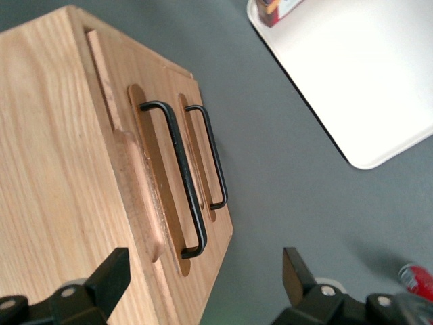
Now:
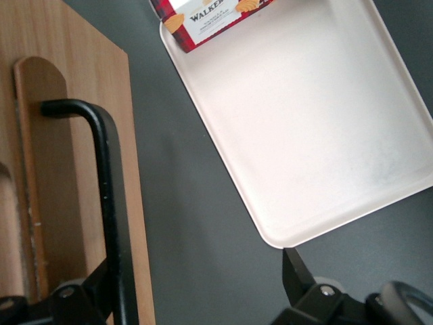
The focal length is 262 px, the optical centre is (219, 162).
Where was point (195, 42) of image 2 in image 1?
[279, 17]
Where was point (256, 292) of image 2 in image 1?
[348, 206]
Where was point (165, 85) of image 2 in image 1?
[256, 57]
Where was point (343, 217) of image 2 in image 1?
[416, 137]
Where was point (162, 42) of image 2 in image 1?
[250, 22]
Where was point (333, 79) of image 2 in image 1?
[397, 25]
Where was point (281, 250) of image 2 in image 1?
[365, 171]
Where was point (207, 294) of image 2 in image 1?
[309, 214]
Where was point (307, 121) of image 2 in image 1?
[377, 65]
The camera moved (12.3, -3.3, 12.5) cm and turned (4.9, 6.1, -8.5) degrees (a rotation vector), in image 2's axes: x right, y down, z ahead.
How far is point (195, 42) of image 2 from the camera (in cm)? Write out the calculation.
Match in image 1: (279, 17)
Lens distortion: small
With the camera's turn undone = (279, 17) rotated by (-4.9, -6.1, 8.5) degrees = (266, 55)
Parallax in x = 266 - 195 = 71 px
Pixels from centre = 266 - 219 = 47 px
Depth = (focal length * move right - pixels from centre * move ahead) / parallax = (262 * 12.3 - 47 * 12.5) / 71 = (3222.6 - 587.5) / 71 = 2635.1 / 71 = 37.1 cm
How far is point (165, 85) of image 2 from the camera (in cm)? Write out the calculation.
Match in image 1: (256, 57)
Lens distortion: small
With the camera's turn undone = (256, 57) rotated by (-4.9, -6.1, 8.5) degrees = (240, 87)
Parallax in x = 240 - 165 = 75 px
Pixels from centre = 240 - 219 = 21 px
Depth = (focal length * move right - pixels from centre * move ahead) / parallax = (262 * 12.3 - 21 * 12.5) / 75 = (3222.6 - 262.5) / 75 = 2960.1 / 75 = 39.5 cm
